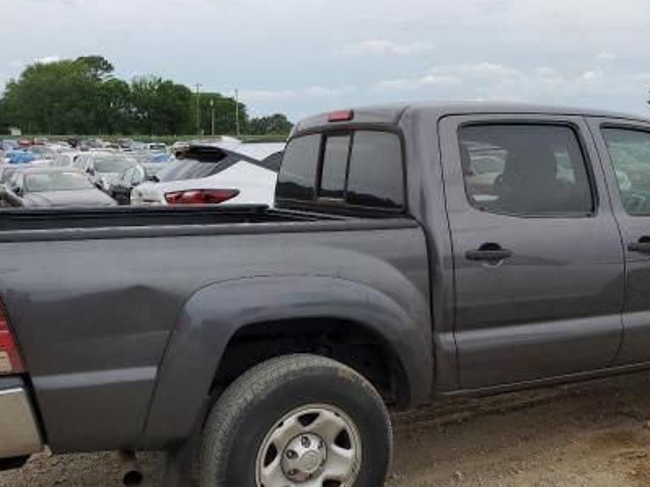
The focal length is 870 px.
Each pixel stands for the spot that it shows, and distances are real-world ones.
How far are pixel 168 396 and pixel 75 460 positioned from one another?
5.82ft

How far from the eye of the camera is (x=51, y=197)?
52.6 feet

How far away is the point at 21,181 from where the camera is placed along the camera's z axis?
57.2 ft

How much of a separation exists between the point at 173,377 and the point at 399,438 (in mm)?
1967

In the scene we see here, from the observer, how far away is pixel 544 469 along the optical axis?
4384 mm

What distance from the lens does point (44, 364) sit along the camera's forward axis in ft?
10.4

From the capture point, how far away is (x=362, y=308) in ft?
11.8

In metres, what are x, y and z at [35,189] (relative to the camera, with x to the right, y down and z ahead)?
(-5.51, -1.02, 16.97)

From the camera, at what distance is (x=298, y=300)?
137 inches

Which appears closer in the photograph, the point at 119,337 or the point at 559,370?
the point at 119,337

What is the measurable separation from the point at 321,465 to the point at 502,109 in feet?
6.35

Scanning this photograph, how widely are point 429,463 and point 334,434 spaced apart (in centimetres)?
115

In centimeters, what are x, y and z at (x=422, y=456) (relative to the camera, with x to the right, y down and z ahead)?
(53, 116, 465)

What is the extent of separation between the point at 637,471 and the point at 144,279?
2704 millimetres

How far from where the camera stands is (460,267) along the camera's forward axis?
3829 millimetres

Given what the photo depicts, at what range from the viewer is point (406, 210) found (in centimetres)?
394

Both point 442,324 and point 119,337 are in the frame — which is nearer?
point 119,337

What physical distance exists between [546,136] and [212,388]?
206 cm

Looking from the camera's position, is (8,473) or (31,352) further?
(8,473)

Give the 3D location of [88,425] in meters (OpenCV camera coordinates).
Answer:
(-0.87, 0.67, 3.25)

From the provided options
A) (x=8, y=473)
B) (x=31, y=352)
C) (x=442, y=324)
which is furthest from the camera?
(x=8, y=473)

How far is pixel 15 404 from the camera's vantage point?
314 centimetres

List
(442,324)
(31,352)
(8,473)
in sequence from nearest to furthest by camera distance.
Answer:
(31,352)
(442,324)
(8,473)
